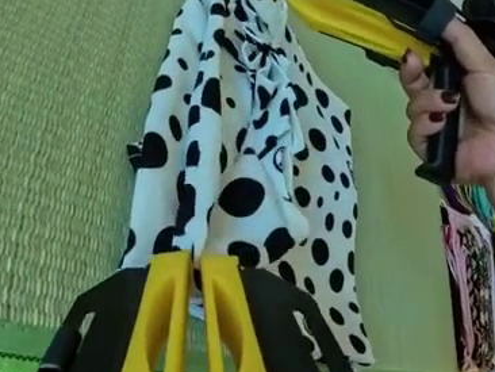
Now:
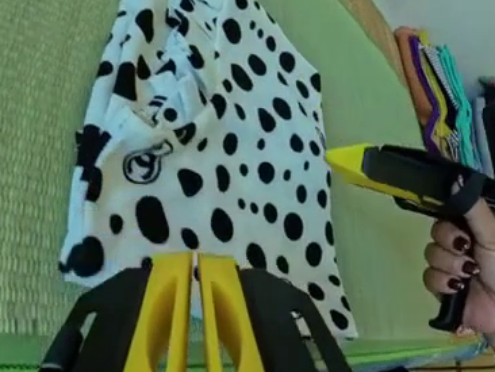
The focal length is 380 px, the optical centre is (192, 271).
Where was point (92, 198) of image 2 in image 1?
moved
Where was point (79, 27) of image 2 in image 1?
[129, 43]
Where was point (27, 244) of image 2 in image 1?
[76, 245]
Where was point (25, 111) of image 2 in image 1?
[79, 118]
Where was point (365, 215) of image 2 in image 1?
[383, 246]
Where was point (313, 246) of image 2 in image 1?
[336, 273]
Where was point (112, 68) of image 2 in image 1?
[172, 82]
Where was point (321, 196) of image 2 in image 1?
[346, 226]
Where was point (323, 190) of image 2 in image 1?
[349, 220]
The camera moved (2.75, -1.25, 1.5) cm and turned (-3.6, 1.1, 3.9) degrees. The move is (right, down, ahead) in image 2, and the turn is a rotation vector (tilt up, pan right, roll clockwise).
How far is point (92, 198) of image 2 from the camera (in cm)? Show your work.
Same point in image 1: it moved, so can't triangulate
Depth ≈ 29.3 cm
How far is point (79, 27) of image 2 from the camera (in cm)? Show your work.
Same point in image 1: (129, 43)
Lens distortion: too large to triangulate
Depth ≈ 34.8 cm
